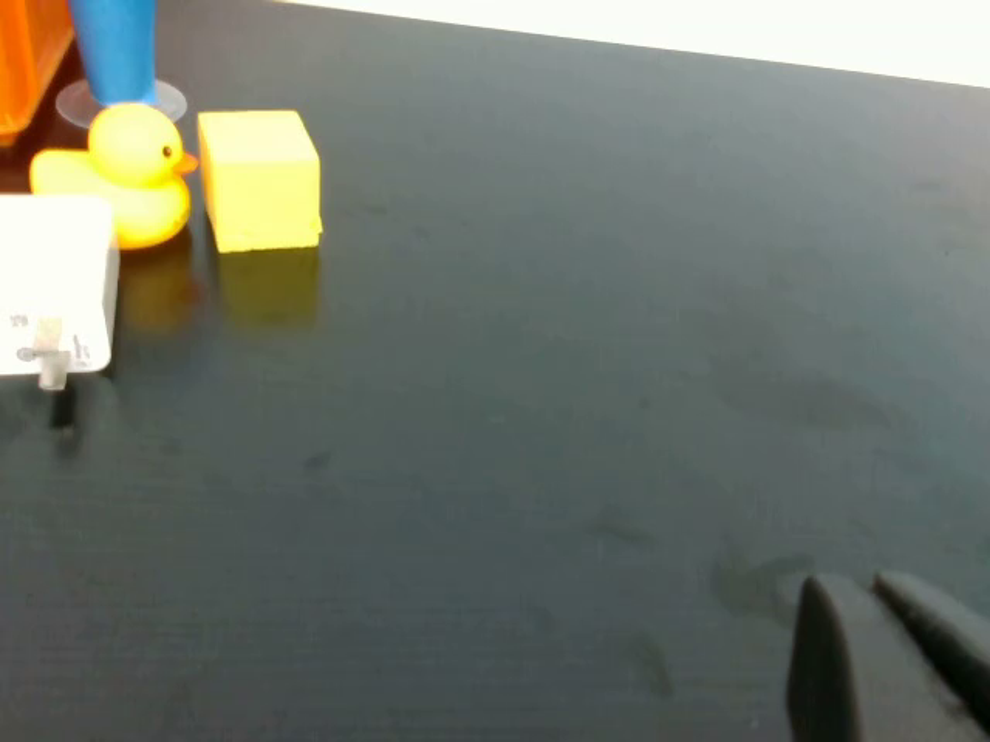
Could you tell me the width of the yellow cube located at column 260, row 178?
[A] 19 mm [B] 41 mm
[B] 41 mm

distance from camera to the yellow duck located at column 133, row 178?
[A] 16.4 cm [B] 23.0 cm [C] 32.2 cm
[C] 32.2 cm

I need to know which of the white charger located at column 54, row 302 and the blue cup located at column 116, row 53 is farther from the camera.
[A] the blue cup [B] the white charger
[A] the blue cup

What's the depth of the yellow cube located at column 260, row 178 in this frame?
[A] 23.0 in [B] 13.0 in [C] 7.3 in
[B] 13.0 in

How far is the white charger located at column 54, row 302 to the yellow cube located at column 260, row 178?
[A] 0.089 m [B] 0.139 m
[A] 0.089 m

